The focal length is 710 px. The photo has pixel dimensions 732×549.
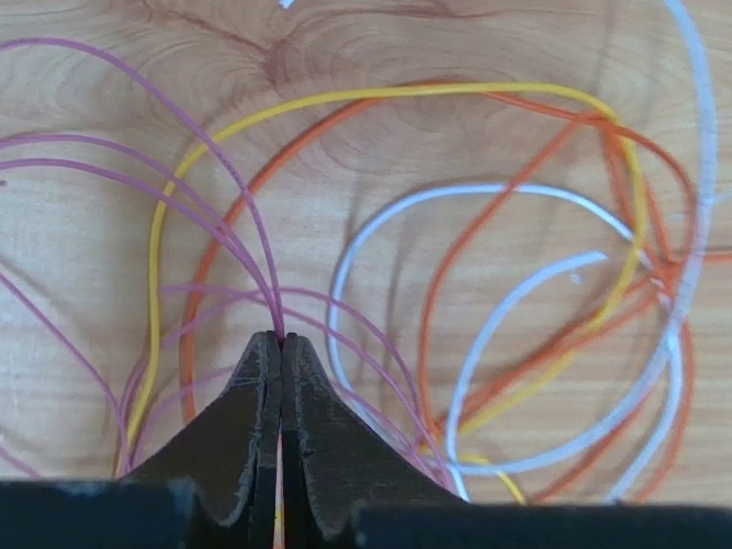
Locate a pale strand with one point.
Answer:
(705,125)

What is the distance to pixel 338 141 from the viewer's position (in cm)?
16.9

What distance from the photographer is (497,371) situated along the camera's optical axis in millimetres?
203

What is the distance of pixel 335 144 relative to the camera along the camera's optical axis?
169 millimetres

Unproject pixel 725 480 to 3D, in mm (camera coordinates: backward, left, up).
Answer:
(-244, -115, -66)

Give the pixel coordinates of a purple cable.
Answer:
(68, 46)

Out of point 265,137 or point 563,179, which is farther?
point 563,179

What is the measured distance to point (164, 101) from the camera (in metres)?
0.15

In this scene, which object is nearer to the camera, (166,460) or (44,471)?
(166,460)

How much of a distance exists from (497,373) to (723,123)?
0.297 feet

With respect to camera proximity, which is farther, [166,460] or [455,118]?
[455,118]

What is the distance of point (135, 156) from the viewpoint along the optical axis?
15.4 cm

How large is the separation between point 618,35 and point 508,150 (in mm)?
39

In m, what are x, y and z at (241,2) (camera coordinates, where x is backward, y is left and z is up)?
(-0.152, 0.027, 0.059)

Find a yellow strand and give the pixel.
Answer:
(397, 92)

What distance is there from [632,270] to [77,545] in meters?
0.20

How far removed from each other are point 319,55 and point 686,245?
11.8 centimetres

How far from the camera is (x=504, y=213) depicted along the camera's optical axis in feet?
0.62

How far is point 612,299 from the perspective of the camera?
0.676 feet

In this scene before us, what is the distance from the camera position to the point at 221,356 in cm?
17.5
